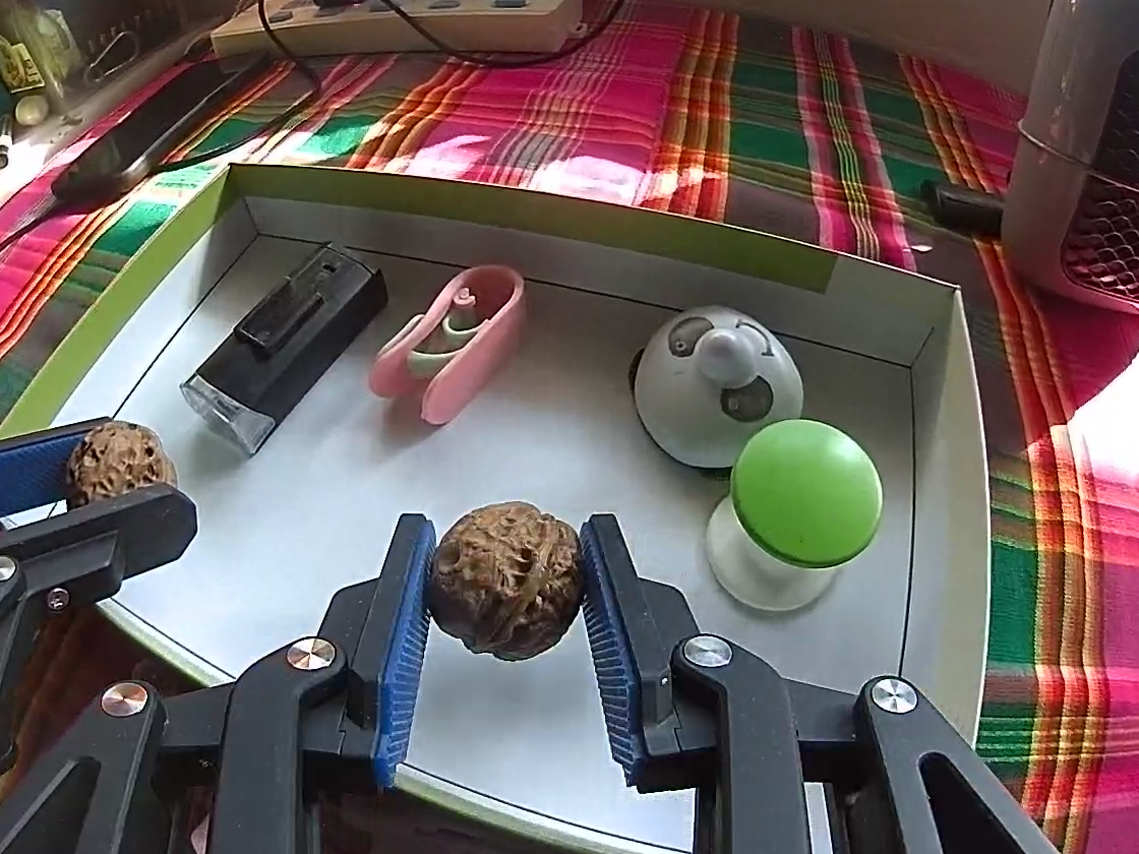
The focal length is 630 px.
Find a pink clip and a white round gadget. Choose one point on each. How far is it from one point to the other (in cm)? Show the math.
Pink clip: pixel (455, 342), depth ≈ 16.7 cm
White round gadget: pixel (714, 377), depth ≈ 14.4 cm
Gap in the image plane ≈ 6.4 cm
Depth gap = 16.7 − 14.4 = 2.3 cm
Distance = √(gap in the image plane² + depth gap²) = √(6.4² + 2.3²) = 6.8 cm
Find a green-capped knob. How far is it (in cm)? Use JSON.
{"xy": [805, 499], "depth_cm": 11.0}
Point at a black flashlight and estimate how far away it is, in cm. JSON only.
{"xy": [292, 342], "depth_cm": 16.7}
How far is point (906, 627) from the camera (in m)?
0.117
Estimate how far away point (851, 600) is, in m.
0.124
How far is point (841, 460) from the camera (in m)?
0.114
